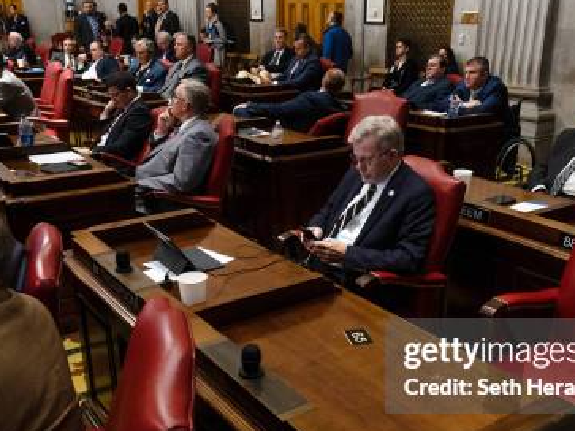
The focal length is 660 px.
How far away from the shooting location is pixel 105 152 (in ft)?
14.7

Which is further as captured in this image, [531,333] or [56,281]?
[531,333]

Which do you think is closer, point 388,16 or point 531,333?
point 531,333

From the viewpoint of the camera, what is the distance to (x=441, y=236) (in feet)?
8.79

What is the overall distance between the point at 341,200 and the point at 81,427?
6.28ft

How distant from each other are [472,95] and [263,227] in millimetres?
2617

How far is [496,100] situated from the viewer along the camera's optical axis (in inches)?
231

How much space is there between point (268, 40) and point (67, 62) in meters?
3.06

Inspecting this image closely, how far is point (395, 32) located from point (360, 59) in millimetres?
714

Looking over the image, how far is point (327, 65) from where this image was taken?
7.99 meters

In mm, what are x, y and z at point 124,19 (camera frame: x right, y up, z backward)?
(-3061, 3661, -12785)

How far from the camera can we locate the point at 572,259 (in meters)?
2.31

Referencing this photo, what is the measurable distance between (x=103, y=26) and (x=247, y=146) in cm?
1056

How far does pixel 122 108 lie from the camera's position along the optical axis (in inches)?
191

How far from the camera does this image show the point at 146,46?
26.3 feet

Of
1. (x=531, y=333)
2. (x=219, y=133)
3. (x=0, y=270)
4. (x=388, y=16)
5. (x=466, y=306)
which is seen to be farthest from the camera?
(x=388, y=16)

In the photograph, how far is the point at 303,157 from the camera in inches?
178

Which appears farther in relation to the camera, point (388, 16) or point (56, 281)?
point (388, 16)

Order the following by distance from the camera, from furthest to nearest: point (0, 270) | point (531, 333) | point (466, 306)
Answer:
point (466, 306)
point (531, 333)
point (0, 270)

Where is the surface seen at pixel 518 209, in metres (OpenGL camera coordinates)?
(1.02, 0.02, -2.92)

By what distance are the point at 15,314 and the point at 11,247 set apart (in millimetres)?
205

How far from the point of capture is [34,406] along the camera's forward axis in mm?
1223

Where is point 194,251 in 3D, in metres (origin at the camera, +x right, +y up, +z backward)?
(-0.35, -0.14, -2.49)
